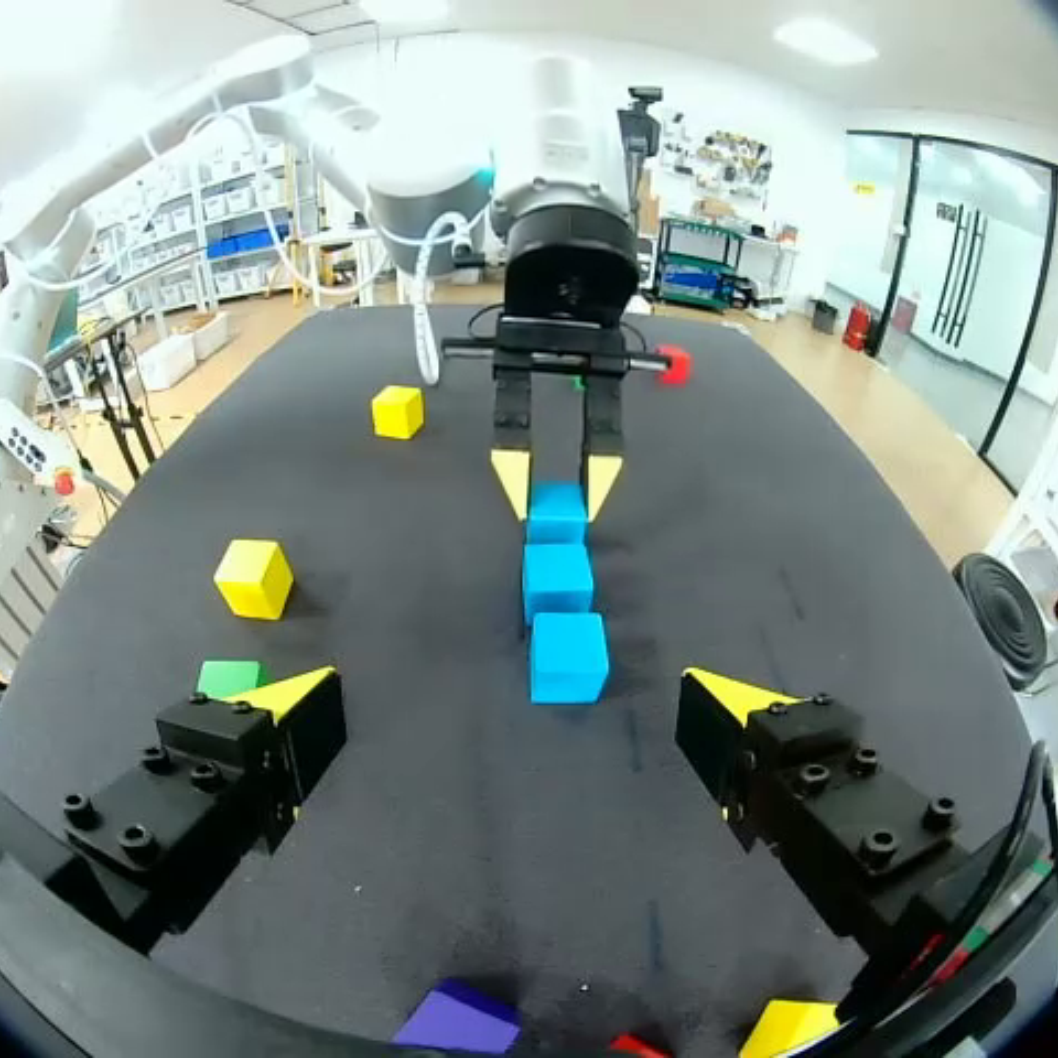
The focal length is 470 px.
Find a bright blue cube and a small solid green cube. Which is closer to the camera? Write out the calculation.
Bright blue cube: pixel (569, 666), depth ~ 18.0 cm
Small solid green cube: pixel (221, 677), depth ~ 15.5 cm
Compare the depths: 15.5 < 18.0
Answer: small solid green cube
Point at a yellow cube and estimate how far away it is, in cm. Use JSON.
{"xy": [252, 578], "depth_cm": 19.9}
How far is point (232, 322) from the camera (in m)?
3.06
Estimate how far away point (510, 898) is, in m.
0.13
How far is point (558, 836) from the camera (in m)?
0.15
